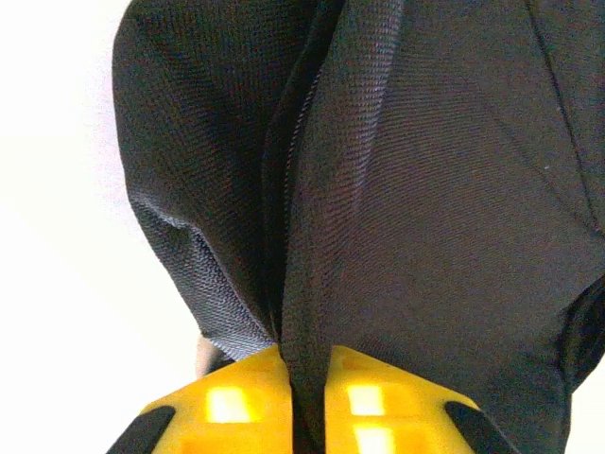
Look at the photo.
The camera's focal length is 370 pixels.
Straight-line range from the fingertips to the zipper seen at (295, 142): 6 cm.
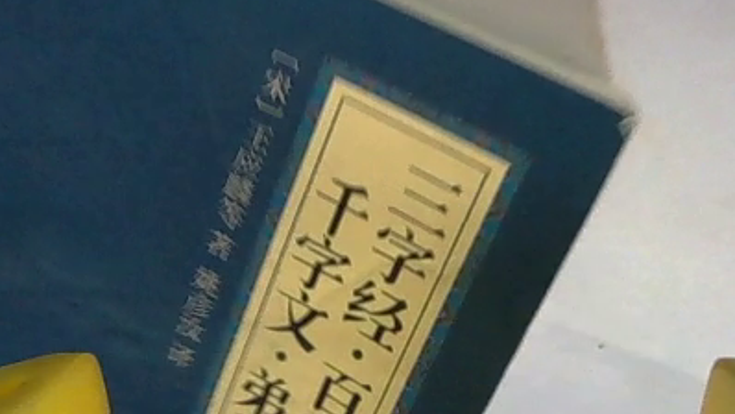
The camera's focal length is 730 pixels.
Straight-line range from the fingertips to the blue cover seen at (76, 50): 8 cm.
